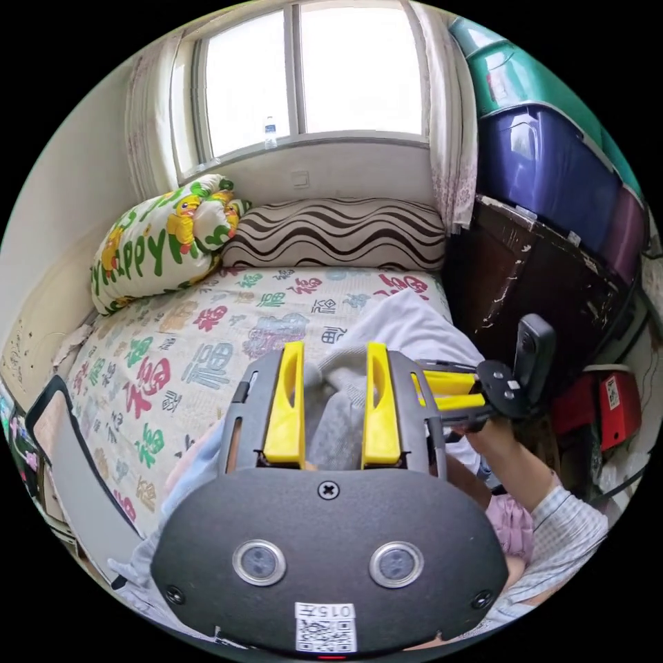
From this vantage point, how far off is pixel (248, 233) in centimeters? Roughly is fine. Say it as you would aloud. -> seventy-four centimetres
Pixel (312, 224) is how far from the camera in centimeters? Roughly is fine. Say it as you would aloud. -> seventy centimetres
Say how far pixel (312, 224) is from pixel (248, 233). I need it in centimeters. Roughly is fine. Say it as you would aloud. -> thirty centimetres
